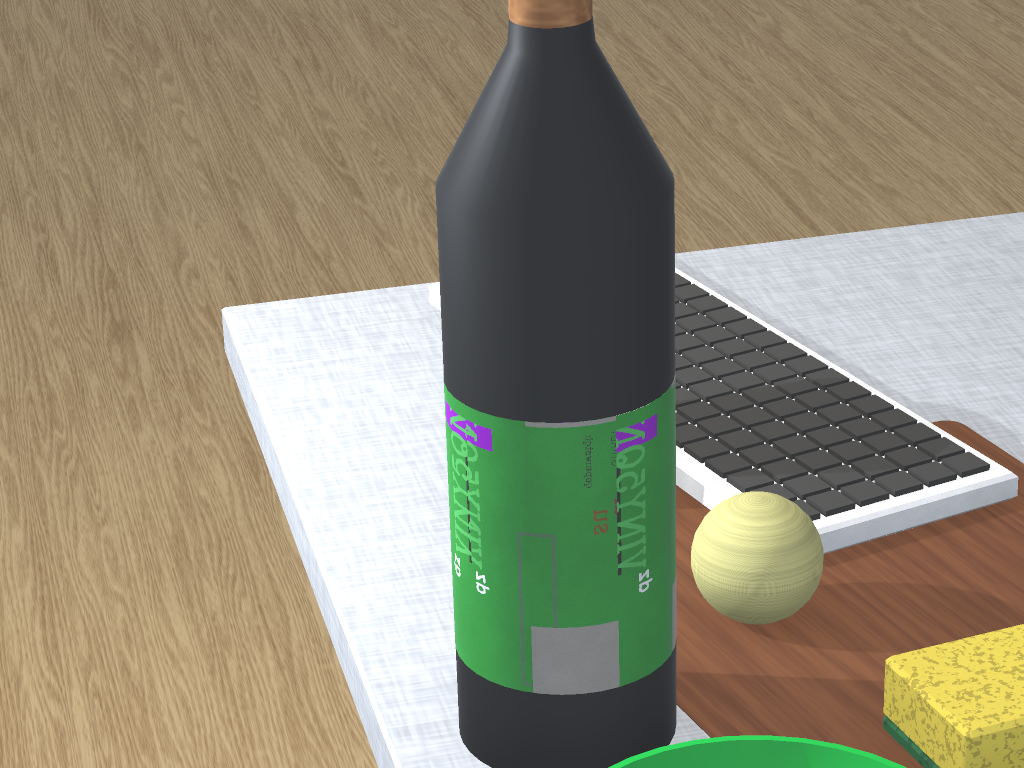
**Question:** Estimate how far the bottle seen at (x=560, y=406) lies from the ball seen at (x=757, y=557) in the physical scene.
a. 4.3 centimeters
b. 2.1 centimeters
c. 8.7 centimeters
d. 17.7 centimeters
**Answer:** d

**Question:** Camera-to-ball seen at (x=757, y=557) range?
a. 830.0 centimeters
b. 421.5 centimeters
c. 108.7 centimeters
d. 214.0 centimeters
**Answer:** c

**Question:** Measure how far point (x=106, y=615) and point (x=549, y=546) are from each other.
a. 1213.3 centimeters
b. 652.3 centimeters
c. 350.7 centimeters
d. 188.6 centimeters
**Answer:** d

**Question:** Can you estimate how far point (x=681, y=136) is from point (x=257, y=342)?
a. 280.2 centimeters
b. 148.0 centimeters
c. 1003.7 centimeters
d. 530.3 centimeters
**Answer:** a

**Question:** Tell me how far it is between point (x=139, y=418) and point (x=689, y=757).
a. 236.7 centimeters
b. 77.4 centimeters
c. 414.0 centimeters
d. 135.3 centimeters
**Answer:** a

